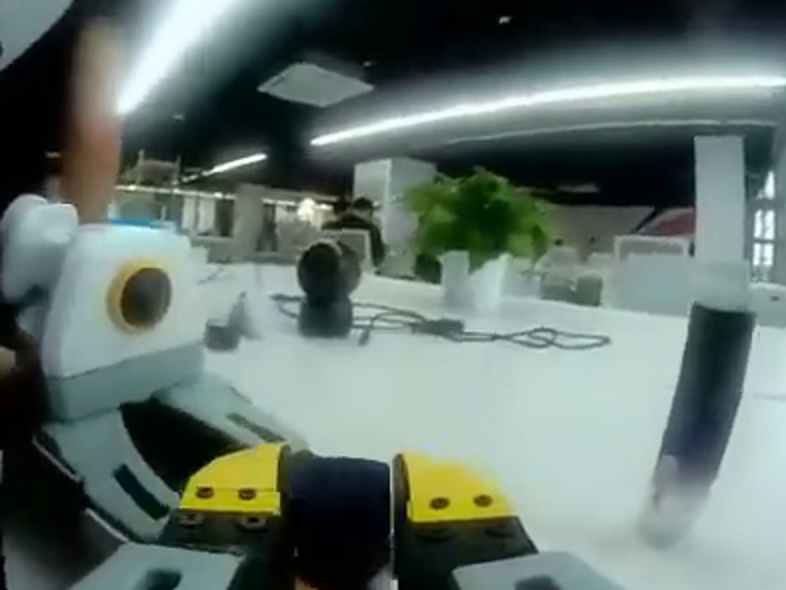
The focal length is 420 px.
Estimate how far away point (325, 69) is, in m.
3.481
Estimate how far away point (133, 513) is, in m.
0.095
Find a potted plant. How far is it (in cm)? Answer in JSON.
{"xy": [483, 225], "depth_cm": 83.6}
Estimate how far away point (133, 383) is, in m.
0.144
